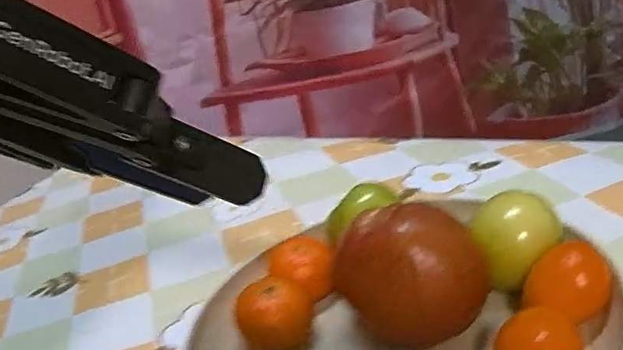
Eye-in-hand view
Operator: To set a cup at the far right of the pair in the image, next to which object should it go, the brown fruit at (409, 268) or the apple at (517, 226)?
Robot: the apple
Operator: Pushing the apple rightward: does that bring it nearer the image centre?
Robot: no
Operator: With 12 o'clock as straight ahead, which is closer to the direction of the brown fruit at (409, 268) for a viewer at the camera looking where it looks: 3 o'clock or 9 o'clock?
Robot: 3 o'clock
